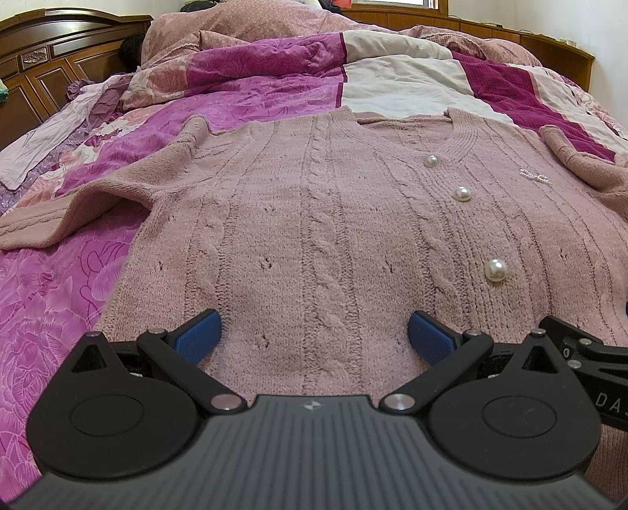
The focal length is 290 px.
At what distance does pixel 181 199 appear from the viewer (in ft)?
0.721

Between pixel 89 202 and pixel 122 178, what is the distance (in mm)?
41

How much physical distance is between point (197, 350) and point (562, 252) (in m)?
0.225

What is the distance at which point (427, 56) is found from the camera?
1.897 ft

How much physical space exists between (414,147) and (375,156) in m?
0.053

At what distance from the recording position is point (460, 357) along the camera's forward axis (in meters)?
0.076

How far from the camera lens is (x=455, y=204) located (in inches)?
7.27

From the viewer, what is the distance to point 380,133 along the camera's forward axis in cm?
31.7

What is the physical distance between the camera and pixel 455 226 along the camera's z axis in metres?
0.171

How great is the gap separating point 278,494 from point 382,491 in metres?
0.017

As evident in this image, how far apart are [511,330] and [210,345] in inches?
5.90

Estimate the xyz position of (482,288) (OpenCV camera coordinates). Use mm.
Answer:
(92, 23, 141)

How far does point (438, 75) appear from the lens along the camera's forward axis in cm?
51.5

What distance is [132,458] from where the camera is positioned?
1.41 inches

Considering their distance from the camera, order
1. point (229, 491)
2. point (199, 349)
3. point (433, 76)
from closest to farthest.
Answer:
point (229, 491)
point (199, 349)
point (433, 76)

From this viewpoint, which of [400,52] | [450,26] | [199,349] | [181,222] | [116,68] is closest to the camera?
[199,349]

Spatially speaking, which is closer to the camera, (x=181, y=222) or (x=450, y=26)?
(x=181, y=222)

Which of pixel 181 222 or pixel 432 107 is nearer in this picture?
pixel 181 222

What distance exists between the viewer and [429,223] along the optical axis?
17.9cm

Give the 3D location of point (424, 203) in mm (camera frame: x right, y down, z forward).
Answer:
(77, -30, 194)

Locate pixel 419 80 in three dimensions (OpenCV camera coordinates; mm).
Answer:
(211, -334, 498)

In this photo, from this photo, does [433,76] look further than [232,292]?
Yes

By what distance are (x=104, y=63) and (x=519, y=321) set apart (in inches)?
69.36
